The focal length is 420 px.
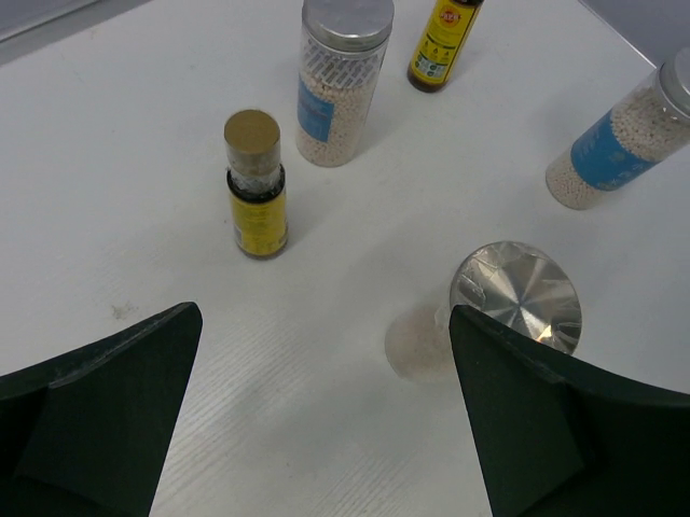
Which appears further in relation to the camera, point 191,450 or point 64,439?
point 191,450

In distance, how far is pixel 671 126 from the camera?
296mm

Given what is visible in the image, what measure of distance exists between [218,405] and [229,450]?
3.3 cm

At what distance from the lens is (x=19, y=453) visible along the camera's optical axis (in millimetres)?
68

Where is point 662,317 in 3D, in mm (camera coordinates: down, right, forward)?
(48, 297, 384)

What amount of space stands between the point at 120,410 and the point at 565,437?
0.094m

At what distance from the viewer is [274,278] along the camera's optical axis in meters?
0.346

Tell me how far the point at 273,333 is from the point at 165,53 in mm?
292

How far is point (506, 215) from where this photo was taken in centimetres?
39.6

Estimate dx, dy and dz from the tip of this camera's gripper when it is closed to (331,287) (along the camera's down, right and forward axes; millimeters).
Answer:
(1, -2, 201)

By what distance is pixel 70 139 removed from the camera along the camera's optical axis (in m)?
0.361

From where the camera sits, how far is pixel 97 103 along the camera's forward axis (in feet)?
1.234

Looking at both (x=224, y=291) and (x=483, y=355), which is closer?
(x=483, y=355)

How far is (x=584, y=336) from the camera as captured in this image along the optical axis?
367 millimetres

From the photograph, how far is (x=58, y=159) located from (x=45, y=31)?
0.150m

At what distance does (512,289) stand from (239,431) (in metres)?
0.217

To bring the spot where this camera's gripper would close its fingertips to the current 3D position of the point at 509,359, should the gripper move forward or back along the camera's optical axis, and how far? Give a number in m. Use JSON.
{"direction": "back", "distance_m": 0.051}

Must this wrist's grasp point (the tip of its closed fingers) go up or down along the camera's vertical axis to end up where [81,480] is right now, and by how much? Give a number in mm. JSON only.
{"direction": "down", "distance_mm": 26}

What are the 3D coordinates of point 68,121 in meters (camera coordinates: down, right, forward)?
(-0.127, -0.240, 0.367)

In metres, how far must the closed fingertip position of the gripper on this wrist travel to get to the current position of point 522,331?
0.106

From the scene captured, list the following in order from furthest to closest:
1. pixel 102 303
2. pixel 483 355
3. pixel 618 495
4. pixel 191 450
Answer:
pixel 102 303
pixel 191 450
pixel 483 355
pixel 618 495

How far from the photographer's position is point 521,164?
0.417 m

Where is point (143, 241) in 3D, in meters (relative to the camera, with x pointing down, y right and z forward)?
(-0.019, -0.160, 0.341)

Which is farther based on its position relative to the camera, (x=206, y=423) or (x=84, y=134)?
(x=84, y=134)

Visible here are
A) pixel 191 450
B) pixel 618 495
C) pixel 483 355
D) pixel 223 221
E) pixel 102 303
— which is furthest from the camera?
pixel 223 221

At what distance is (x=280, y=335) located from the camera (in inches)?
13.09

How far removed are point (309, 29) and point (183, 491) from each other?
0.318 m
